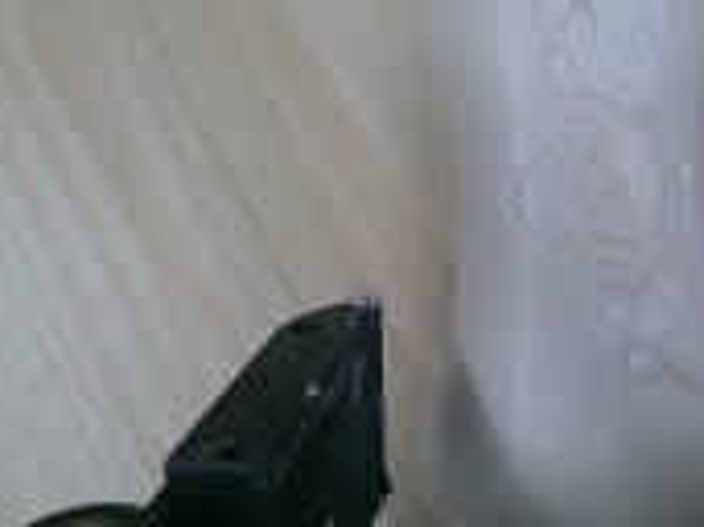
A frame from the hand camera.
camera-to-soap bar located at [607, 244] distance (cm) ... 11.1
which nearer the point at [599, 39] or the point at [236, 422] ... point at [236, 422]
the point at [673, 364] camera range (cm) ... 10.6
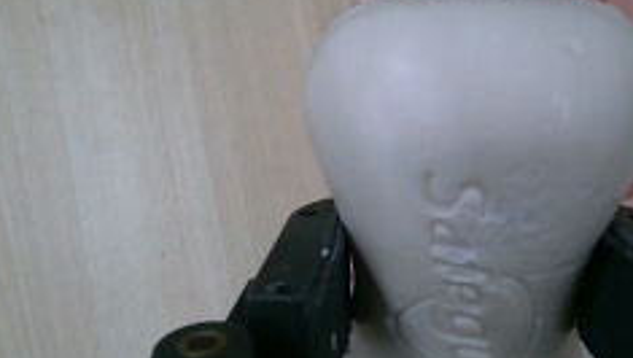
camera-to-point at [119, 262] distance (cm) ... 18.6
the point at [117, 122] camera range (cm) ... 19.6
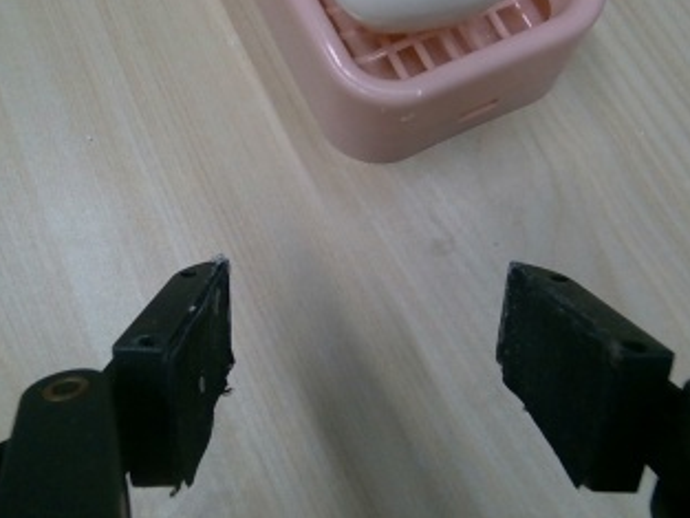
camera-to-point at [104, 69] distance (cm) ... 16.0
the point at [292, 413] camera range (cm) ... 13.8
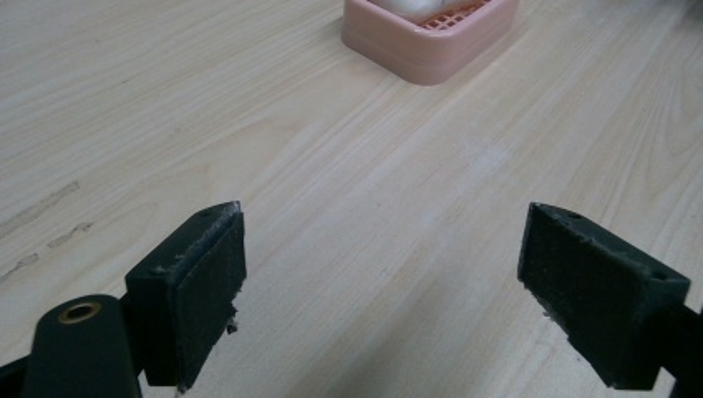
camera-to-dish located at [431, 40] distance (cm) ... 21.1
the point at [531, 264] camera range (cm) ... 9.5
